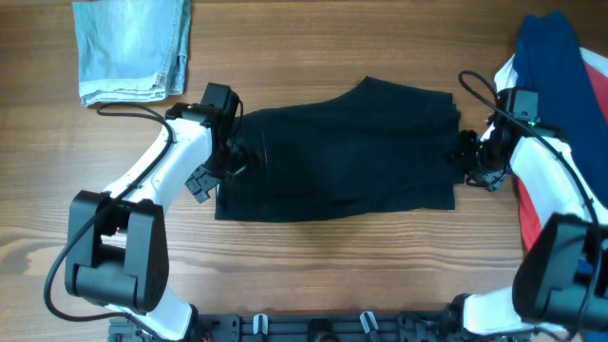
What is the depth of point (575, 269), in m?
0.44
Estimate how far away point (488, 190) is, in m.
0.81
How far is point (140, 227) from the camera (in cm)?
43.9
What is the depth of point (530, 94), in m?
0.68
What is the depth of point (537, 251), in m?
0.47
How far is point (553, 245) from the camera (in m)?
0.44
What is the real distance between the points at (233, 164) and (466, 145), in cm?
42.8
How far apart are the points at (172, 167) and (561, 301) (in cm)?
45.1
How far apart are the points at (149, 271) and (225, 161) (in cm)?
31.8
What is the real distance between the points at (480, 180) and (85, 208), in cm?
64.8
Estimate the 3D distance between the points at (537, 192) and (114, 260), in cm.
50.4
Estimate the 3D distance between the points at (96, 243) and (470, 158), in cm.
62.2
